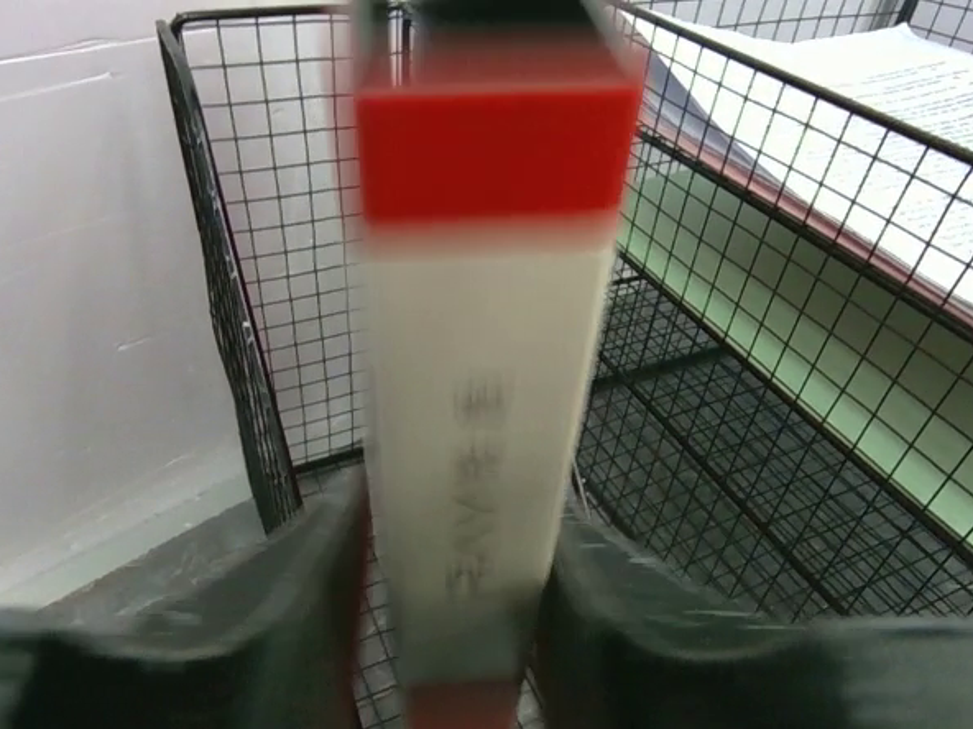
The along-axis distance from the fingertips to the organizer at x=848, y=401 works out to 7.1 centimeters.
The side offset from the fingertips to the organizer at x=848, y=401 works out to 13.6 centimeters to the right.
